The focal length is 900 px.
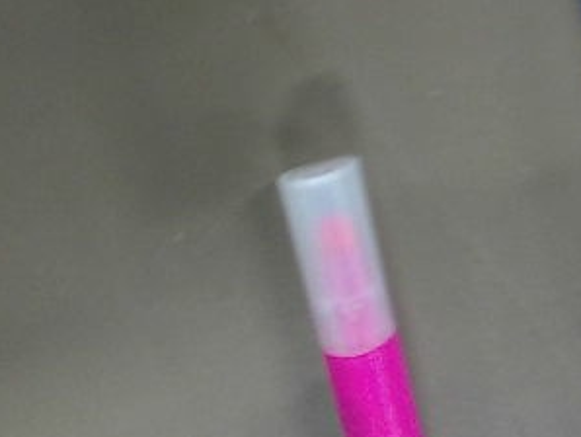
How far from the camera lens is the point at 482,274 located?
184 mm

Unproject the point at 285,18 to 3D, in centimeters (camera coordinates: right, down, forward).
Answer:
(-0.1, -3.8, 17.0)

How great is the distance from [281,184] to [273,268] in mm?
18

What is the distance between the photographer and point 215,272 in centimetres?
18.5

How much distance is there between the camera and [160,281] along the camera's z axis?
186 mm

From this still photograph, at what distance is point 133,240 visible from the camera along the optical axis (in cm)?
18.3

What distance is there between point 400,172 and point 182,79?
0.046 meters

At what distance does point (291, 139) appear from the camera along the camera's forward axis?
177 mm

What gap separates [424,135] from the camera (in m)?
0.176

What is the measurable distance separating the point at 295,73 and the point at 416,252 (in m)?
0.044

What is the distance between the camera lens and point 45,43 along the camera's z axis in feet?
0.568

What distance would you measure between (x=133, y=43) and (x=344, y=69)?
4.0 cm

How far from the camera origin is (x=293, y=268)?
18.4 cm

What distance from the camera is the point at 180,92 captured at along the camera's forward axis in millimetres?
175

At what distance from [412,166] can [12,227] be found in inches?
3.13

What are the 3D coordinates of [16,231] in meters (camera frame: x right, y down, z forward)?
(-0.054, 0.002, 0.183)

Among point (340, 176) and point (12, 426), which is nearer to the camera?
point (340, 176)

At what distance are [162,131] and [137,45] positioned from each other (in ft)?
0.056

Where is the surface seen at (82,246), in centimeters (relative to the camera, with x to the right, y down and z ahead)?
(-4.1, 0.5, 18.4)
